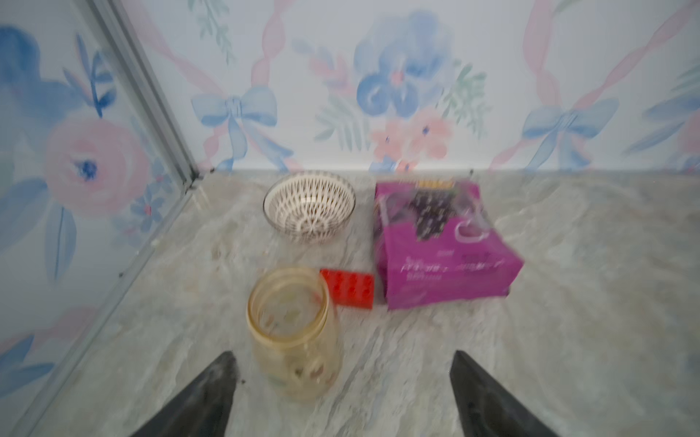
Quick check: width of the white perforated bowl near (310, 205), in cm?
11.7 cm
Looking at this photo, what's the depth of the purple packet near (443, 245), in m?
0.236 m
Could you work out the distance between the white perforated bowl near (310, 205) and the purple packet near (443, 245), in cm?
18.2 cm
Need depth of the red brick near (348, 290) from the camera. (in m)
0.258 m
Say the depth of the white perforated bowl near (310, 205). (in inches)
13.4 in
